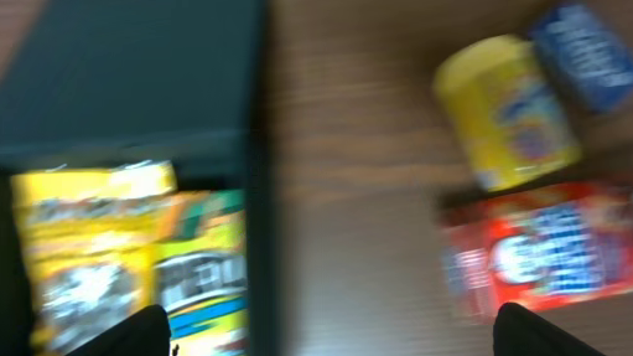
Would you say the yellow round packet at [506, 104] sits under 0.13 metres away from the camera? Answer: No
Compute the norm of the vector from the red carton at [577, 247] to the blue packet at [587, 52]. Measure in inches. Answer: 5.3 inches
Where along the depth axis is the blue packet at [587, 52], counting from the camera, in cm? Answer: 27.3 centimetres
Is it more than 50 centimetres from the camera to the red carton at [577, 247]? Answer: No
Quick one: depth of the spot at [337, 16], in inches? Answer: 12.9 inches
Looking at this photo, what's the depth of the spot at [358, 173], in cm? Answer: 31.1 centimetres
